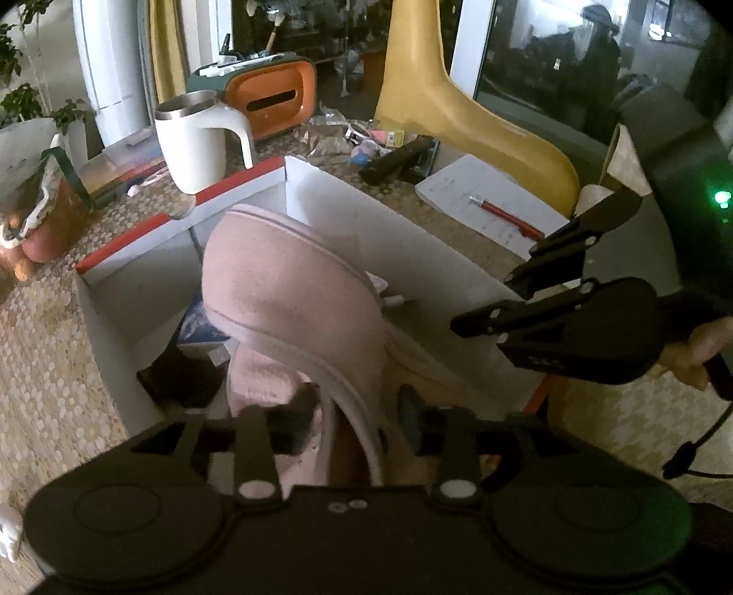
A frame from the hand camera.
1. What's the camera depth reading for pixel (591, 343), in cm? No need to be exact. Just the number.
11
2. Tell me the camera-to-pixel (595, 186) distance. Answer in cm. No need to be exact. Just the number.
72
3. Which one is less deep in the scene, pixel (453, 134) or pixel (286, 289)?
pixel (286, 289)
